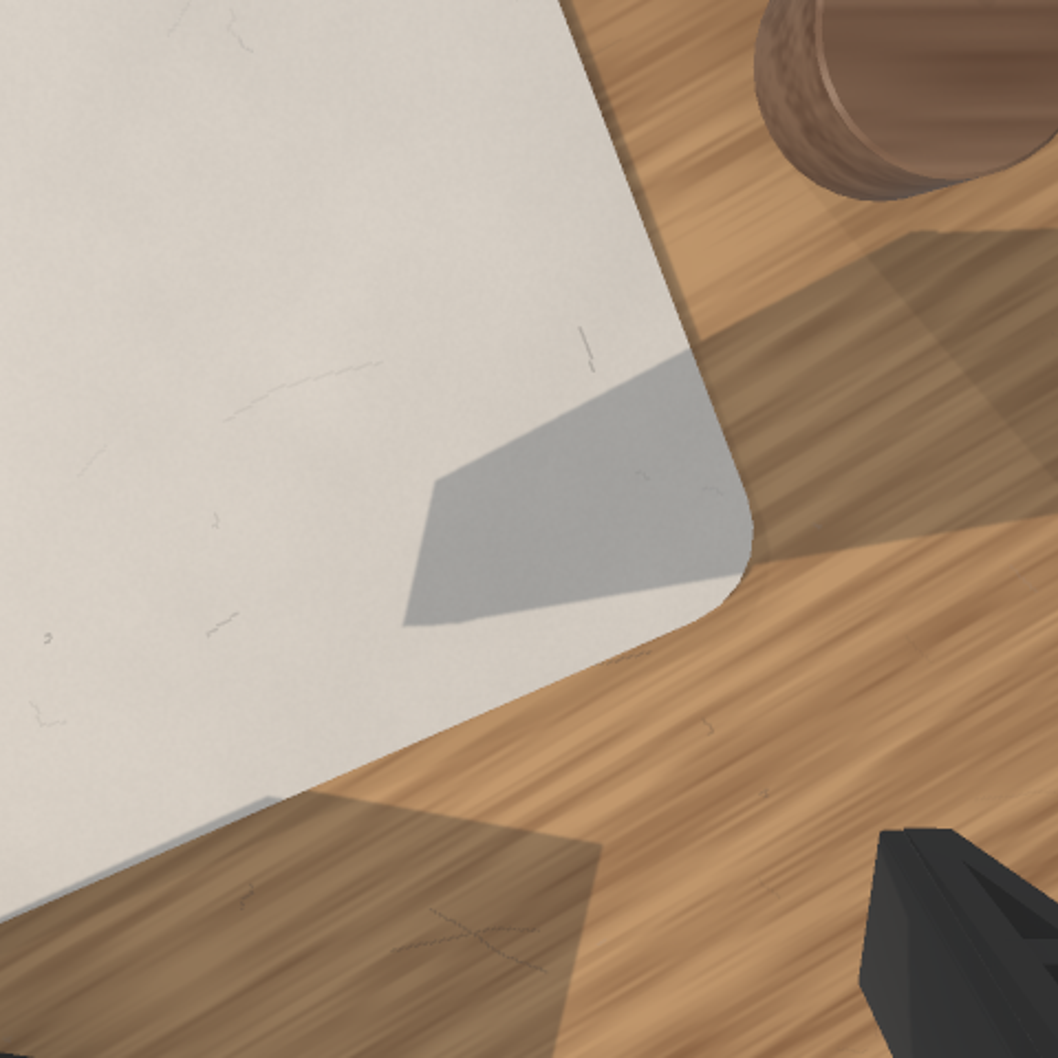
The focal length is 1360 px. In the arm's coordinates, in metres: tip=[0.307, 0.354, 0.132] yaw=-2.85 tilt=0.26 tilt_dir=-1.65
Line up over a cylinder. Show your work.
Cylinder: at (920, 87)
Going straight down, the gripper lands at: (370, 744)
Gap right in the picture ≈ 0.064 m
Gap up in the picture ≈ 0.084 m
Picture right, in the arm's axes = (cos(yaw), sin(yaw)) = (cos(-2.85), sin(-2.85)) = (-0.958, -0.287)
Picture up, in the arm's axes = (-sin(yaw), cos(yaw)) = (0.287, -0.958)
Move = gap right × picture right + gap up × picture up = 0.064 × (-0.958, -0.287) + 0.084 × (0.287, -0.958) = (-0.037, -0.099) m
Goal = tip + move = (0.307, 0.354) + (-0.037, -0.099) = (0.270, 0.255) m
Length of the move = √((-0.037)² + (-0.099)²) = 0.106 m
Lined up already (within 0.02 m)? 0.106 ≥ 0.02, so no
